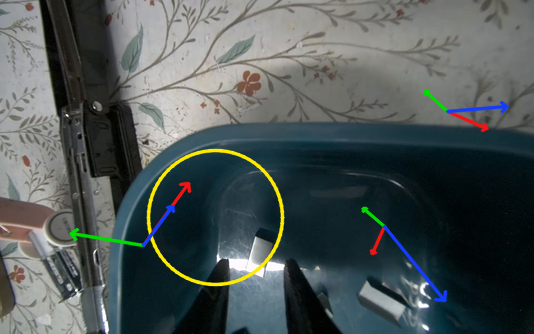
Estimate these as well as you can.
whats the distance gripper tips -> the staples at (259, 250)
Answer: 2.9 centimetres.
